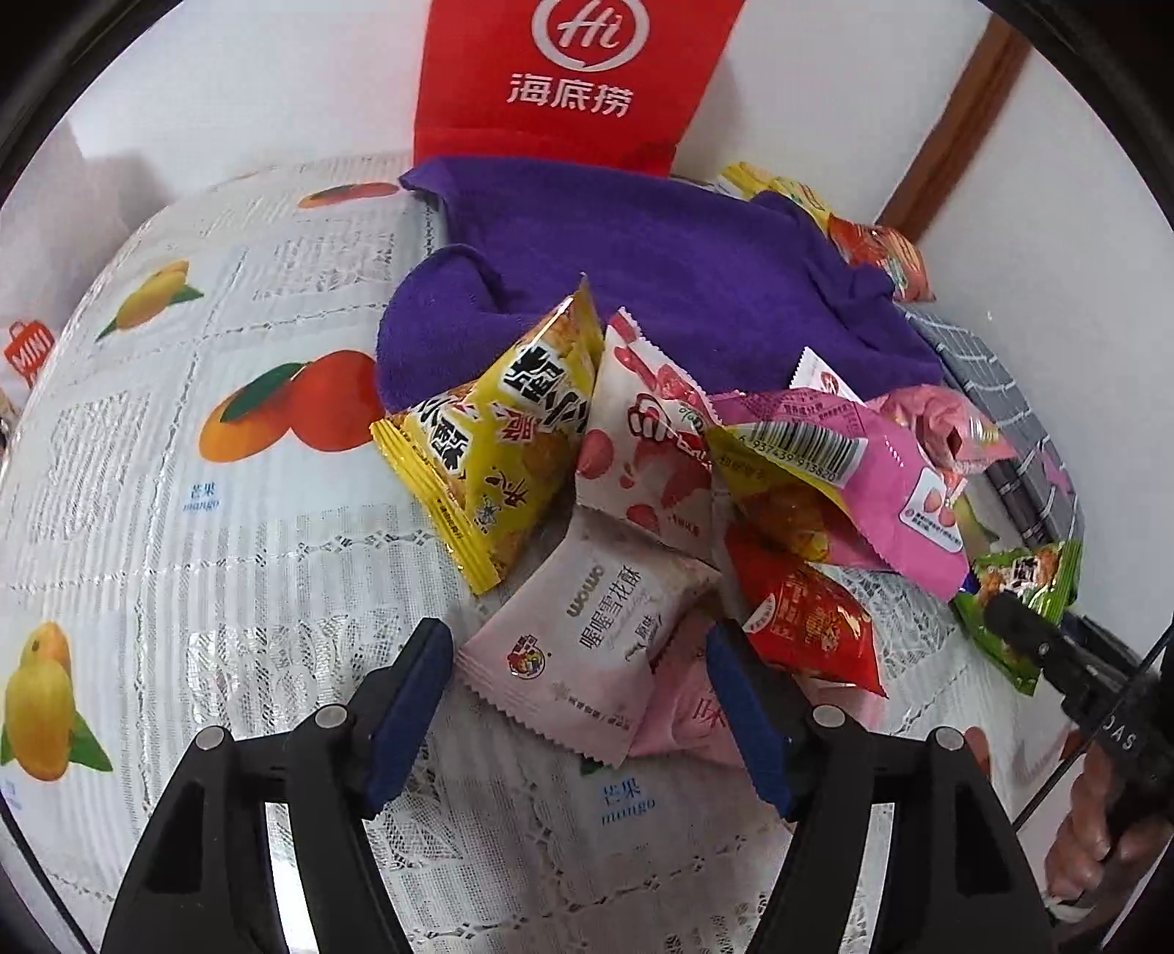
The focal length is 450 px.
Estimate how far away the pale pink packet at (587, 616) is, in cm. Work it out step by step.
Actual span ~ 6.3 cm
Edge pixels: (529, 728), (634, 528)
Span in the image = sqrt((634 - 529)**2 + (728 - 528)**2) = 226 px
Depth = focal length * actual span / span in the image = 450 * 6.3 / 226 = 12.5 cm
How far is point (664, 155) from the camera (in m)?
0.30
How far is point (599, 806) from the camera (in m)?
0.10
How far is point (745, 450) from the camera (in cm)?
12.2
